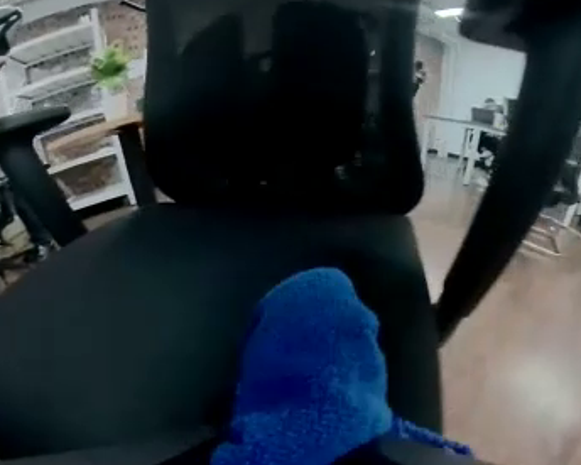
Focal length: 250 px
Q1. ok so the cloth seen at (304, 381) and the spot at (514, 306), which one is further away from the camera in this shot
A1. the spot at (514, 306)

Q2. From the camera, how far is the spot at (504, 315)? Use inches. Round it. Spell it out.
A2. thirty-six inches

Q3. Looking at this photo, what's the depth of the spot at (215, 61)? Use inches. Round it. Spell it out.
A3. fifteen inches

Q4. Please report how much more distance separates the camera from the spot at (475, 384) than from the spot at (110, 271). Use inches. Round it. Spell it out.
A4. fourteen inches

Q5. Say the depth of the spot at (279, 455). Use inches. Round it. Spell it out.
A5. two inches

Q6. What's the distance to the spot at (65, 185) from the camera position? Use inches. Round it. Spell it out.
A6. ninety-four inches

Q7. Q: distance between the spot at (514, 306) and the cloth seen at (304, 381)? Use inches. Round it. Spell it out.
A7. fifty-six inches

